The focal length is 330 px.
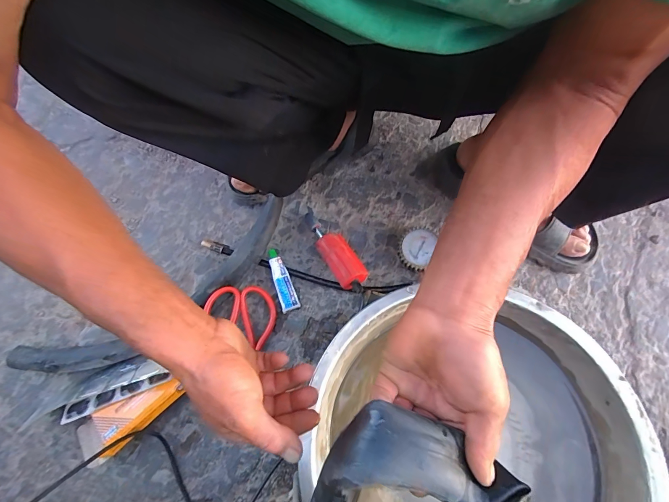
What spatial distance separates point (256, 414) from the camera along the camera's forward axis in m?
0.255

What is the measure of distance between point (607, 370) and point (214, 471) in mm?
504

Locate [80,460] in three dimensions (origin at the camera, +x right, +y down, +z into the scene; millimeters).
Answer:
(-348, 287, 459)

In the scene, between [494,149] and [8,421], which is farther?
[8,421]

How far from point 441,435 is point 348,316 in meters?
0.280

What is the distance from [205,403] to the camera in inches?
9.98

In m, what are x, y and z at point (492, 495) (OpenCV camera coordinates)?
(0.115, 0.178, 0.243)

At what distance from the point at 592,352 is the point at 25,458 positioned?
75.3 centimetres

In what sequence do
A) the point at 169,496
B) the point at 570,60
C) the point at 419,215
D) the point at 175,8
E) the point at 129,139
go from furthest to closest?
the point at 129,139 > the point at 419,215 > the point at 169,496 > the point at 570,60 > the point at 175,8

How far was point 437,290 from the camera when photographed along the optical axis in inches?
10.57

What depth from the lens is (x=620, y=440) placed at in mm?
379

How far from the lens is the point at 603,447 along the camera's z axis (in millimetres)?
393

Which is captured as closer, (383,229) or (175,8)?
(175,8)

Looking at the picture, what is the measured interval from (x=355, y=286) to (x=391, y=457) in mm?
279

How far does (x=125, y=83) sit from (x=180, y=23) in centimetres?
5.5

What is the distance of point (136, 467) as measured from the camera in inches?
17.79

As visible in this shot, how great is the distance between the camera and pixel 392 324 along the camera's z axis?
1.484 feet

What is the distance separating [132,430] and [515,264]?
493mm

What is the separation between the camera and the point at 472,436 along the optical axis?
248 millimetres

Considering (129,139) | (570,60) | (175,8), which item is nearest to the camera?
(175,8)

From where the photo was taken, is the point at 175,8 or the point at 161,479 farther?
the point at 161,479

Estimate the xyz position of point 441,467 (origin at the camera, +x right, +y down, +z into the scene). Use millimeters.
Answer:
(74, 151, 233)

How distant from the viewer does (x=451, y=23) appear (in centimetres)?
24.8
